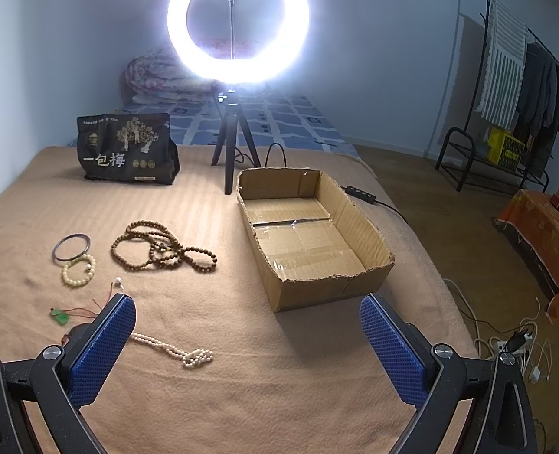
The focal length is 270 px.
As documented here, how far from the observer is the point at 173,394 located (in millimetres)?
216

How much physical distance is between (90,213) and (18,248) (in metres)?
0.162

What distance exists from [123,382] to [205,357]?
0.313 ft

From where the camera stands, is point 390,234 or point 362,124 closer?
point 390,234

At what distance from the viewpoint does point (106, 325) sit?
2.92 inches

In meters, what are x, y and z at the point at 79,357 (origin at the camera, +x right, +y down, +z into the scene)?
(-0.060, 0.042, 0.058)

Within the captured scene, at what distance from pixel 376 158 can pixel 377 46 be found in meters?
0.811

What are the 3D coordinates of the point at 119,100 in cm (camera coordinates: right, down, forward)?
(-76.7, -62.1, 102.2)

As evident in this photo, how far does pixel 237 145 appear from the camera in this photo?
2.465 ft

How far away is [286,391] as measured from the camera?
0.789 feet

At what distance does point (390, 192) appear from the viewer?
1.366 m

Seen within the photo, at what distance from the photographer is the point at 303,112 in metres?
1.213

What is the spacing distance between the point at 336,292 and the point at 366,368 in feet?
0.337

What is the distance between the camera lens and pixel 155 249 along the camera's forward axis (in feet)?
1.203

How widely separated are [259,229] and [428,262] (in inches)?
12.56

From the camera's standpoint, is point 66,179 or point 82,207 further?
point 66,179

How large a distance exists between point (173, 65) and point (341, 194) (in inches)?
41.79

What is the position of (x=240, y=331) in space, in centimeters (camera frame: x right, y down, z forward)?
(-4.3, 12.1, 28.9)

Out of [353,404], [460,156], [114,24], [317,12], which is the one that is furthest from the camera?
[460,156]

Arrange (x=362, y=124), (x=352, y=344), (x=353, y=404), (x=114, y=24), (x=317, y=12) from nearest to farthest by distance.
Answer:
1. (x=353, y=404)
2. (x=352, y=344)
3. (x=114, y=24)
4. (x=317, y=12)
5. (x=362, y=124)

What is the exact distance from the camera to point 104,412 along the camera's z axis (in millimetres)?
176

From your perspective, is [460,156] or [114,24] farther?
[460,156]

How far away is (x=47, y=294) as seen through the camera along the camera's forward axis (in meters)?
0.257
